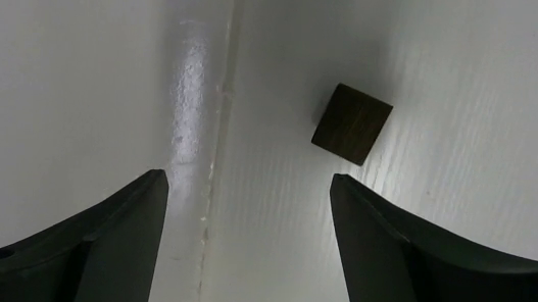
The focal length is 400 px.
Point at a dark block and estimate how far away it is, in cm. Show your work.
Position in the image: (352, 121)
Edge pixels: (336, 154), (366, 94)
Apparent span = sqrt((366 - 336)^2 + (154 - 94)^2) = 67 px
Physical span ≈ 3.4 cm
Depth = focal length * physical span / apparent span = 400 * 3.4 / 67 = 20.3 cm
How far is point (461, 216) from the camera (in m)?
0.217
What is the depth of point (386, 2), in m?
0.201
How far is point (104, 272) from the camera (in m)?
0.091
